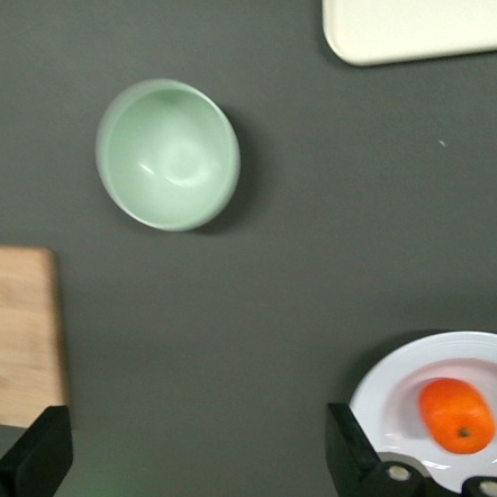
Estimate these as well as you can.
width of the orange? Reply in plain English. The width of the orange is 5.9 cm.
